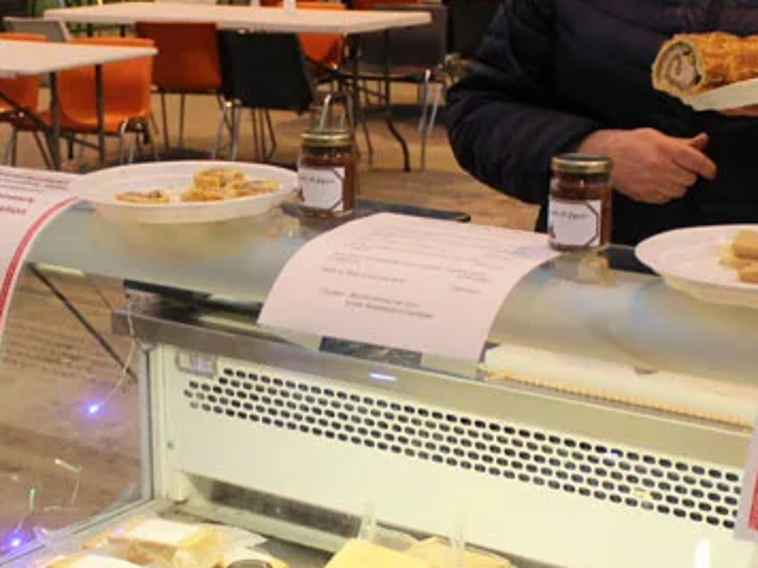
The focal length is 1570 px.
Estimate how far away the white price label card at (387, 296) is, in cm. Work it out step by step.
Endpoints: (258, 320), (552, 250)
Physical size ≈ 30.7 cm
Apparent size = √((552 − 258)² + (320 − 250)²) = 302 px
Depth = focal length × physical size ÷ apparent size = 1570 × 30.7 ÷ 302 = 159.6 cm
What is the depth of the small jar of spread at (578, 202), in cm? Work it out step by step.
Endpoints: (578, 152), (578, 251)
Physical size ≈ 10.0 cm
Apparent size = 251 − 152 = 99 px
Depth = focal length × physical size ÷ apparent size = 1570 × 10.0 ÷ 99 = 158.6 cm
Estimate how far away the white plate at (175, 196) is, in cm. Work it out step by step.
Endpoints: (81, 192), (295, 192)
Physical size ≈ 26.4 cm
Apparent size = 295 − 81 = 214 px
Depth = focal length × physical size ÷ apparent size = 1570 × 26.4 ÷ 214 = 193.7 cm
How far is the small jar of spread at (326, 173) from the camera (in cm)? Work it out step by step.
Endpoints: (327, 127), (326, 218)
Physical size ≈ 10.5 cm
Apparent size = √((327 − 326)² + (218 − 127)²) = 91 px
Depth = focal length × physical size ÷ apparent size = 1570 × 10.5 ÷ 91 = 181.2 cm
